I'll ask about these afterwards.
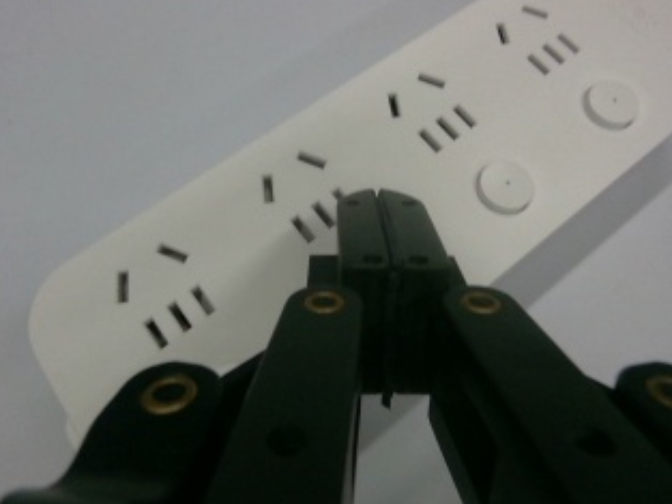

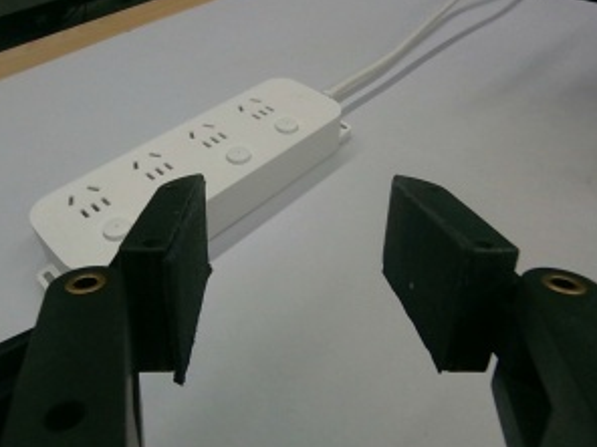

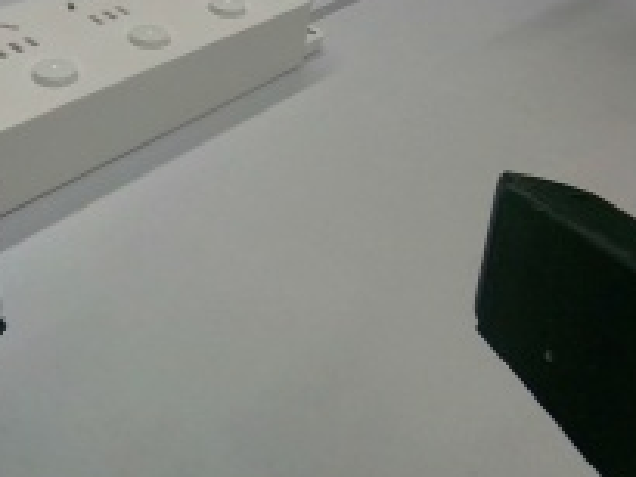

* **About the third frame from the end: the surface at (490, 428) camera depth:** 0.061 m
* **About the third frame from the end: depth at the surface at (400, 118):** 0.128 m
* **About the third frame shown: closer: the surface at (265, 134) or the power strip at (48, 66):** The power strip at (48, 66)
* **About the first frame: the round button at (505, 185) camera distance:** 0.120 m
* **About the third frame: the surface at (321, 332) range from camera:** 0.194 m
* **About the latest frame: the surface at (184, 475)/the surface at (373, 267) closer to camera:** The surface at (184, 475)
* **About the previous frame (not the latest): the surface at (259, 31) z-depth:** 0.451 m
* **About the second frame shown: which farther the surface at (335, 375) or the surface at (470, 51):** The surface at (470, 51)
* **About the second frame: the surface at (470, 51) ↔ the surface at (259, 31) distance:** 0.208 m
